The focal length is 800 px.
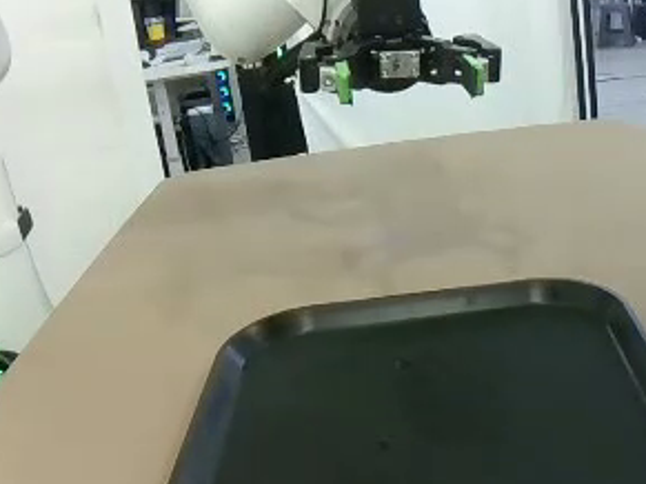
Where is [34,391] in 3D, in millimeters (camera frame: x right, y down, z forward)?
(-203, 103, 522)

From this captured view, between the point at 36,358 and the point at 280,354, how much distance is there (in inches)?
7.75

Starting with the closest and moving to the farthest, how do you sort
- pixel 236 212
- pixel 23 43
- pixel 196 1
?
1. pixel 196 1
2. pixel 236 212
3. pixel 23 43

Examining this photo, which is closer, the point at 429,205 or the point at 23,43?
the point at 429,205

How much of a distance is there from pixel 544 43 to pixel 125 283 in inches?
76.80

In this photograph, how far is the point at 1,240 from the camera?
0.80 metres

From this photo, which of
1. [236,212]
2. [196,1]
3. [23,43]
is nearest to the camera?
[196,1]

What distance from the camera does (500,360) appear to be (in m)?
0.46

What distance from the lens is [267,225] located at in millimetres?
752

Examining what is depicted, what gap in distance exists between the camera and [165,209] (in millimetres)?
847

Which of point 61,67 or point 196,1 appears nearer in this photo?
point 196,1

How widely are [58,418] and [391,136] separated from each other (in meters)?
2.02

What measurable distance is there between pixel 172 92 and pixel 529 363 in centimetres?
274.9

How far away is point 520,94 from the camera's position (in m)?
2.36

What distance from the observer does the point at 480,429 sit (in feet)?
1.32

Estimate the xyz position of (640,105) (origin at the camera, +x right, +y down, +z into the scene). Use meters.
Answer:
(1.899, -0.836, 4.446)

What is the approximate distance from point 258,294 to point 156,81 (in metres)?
2.49

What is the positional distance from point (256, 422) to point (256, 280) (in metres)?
0.20

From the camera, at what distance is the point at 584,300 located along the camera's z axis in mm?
502

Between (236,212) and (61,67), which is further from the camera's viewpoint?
(61,67)

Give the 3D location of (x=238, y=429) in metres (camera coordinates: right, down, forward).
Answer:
(-0.049, 0.106, 0.441)

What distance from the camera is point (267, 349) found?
0.52 metres

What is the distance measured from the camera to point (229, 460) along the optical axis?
1.360ft
